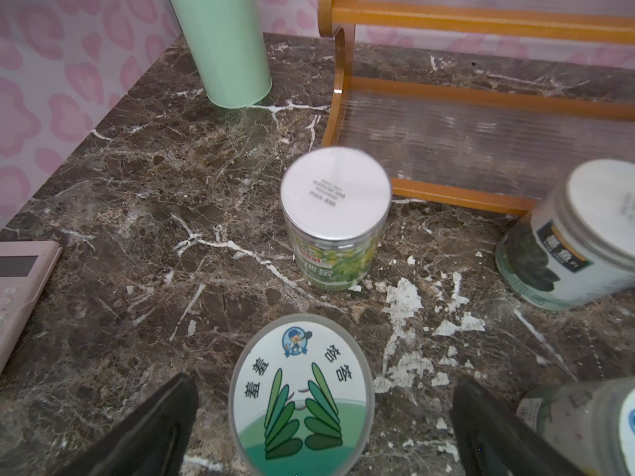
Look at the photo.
The surface at <218, 353> is at a depth of 24cm.
Looking through the camera, the surface at <578, 299> is about 21cm away.
The distance between the camera and the surface at <9, 356> comes out to 25cm.
The surface at <418, 385> appears at a camera distance of 22cm.
The depth of the surface at <433, 164> is 33cm.
Along the camera's viewing axis, the surface at <296, 423> is 14cm out.
The range from the camera to the surface at <566, 341> is 23cm.
